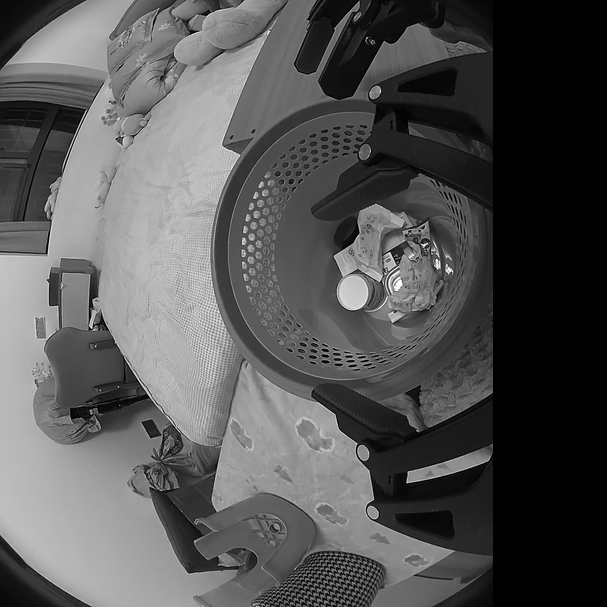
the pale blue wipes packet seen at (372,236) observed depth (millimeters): 301
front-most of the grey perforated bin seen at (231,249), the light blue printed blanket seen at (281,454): grey perforated bin
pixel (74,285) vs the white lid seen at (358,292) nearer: white lid seen at (358,292)
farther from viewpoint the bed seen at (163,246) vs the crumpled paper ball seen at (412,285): bed
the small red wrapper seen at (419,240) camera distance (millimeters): 273
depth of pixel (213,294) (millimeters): 443
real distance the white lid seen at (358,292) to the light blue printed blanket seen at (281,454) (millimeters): 368
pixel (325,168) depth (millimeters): 249
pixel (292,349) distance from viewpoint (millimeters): 229
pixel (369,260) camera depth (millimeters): 321
